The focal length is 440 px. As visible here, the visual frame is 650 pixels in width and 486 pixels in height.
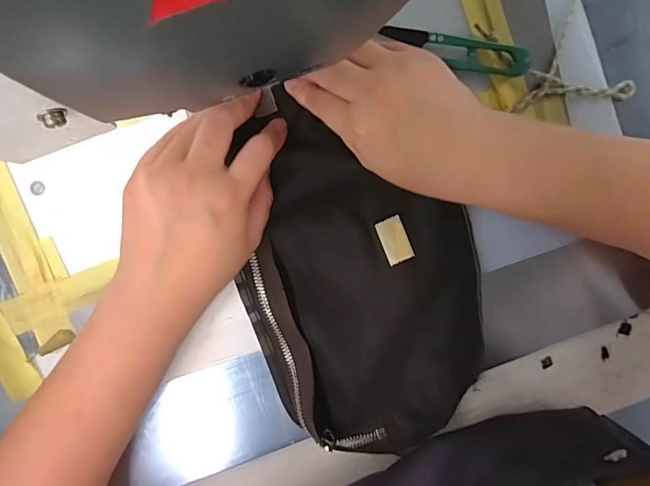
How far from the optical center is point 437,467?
10.46 inches

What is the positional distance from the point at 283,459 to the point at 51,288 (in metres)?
0.20

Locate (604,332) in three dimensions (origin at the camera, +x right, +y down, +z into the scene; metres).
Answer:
(0.212, 0.068, 0.330)

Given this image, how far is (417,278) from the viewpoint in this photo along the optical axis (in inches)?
11.55

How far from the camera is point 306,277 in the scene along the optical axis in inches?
11.47

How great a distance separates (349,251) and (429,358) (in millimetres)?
93

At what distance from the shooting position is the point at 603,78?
0.30 m

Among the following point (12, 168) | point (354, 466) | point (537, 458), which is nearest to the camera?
point (537, 458)

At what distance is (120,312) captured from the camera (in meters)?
0.24

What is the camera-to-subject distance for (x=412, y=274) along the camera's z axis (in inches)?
11.53

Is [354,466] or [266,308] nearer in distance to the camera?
[266,308]

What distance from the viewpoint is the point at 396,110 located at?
9.16 inches

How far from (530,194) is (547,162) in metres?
0.02

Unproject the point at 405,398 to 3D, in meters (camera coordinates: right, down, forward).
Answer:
(0.056, 0.109, 0.302)

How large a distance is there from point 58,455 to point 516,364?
0.30 m

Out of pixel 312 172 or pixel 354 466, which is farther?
pixel 354 466

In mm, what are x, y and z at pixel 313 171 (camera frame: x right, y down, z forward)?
(-8, -48, 290)

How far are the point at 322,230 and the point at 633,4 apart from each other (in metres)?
0.27

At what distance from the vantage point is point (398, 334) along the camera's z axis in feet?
0.97

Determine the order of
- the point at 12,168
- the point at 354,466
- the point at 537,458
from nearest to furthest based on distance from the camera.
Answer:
1. the point at 537,458
2. the point at 12,168
3. the point at 354,466

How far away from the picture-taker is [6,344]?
28.8 centimetres

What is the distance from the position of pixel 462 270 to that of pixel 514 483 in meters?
0.13

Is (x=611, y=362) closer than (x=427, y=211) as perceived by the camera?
No
